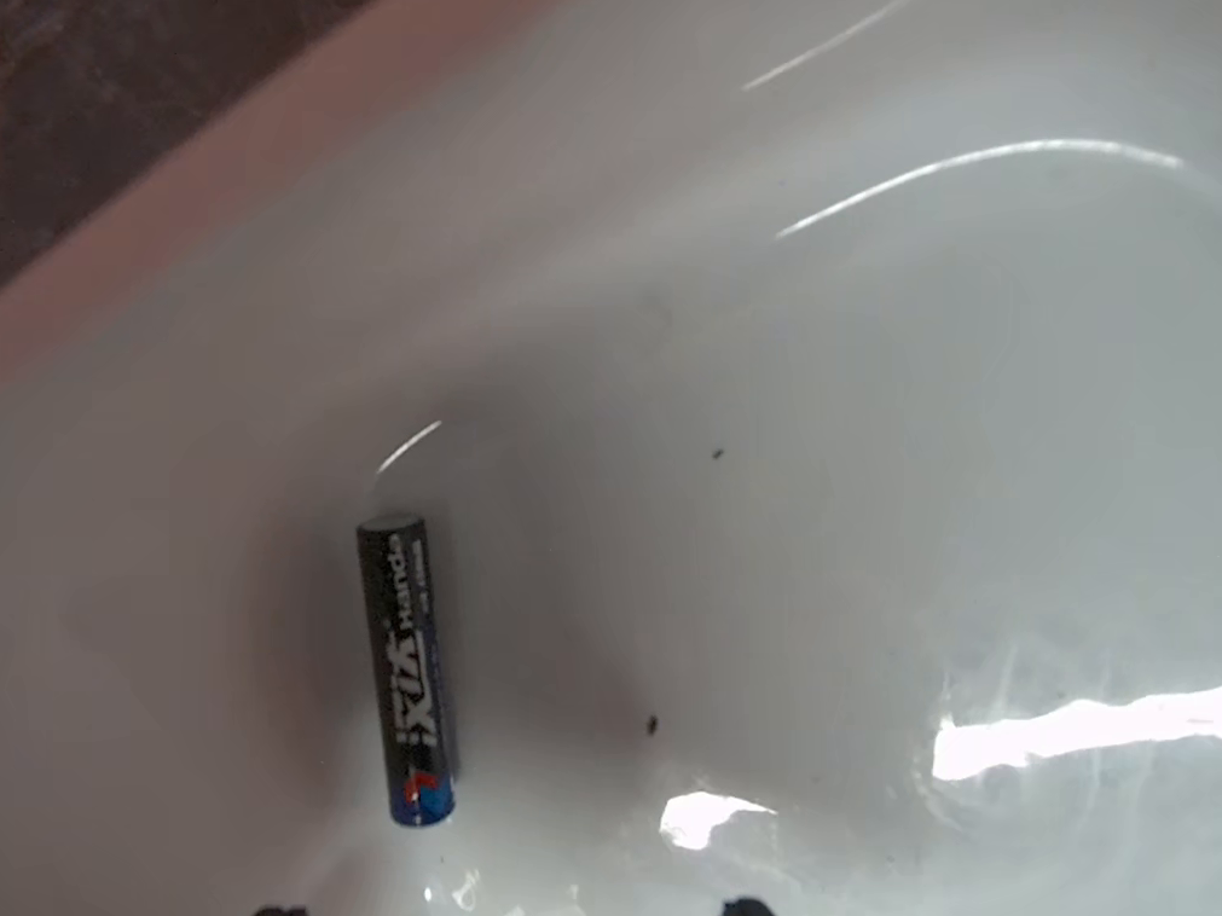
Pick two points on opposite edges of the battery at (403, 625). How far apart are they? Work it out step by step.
Physical span ≈ 4.3 cm
Edge pixels: (389, 514), (428, 824)
Span in pixels = √((428 - 389)² + (824 - 514)²) = 312 px
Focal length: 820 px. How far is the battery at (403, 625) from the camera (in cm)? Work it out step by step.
Depth = focal length · physical span / span in pixels = 820 · 4.3 / 312 = 11.3 cm
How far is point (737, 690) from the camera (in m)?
0.111
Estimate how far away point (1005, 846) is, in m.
0.106
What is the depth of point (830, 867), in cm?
11.3
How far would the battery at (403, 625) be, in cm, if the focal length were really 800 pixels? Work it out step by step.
Depth = focal length · physical span / span in pixels = 800 · 4.3 / 312 = 11.0 cm
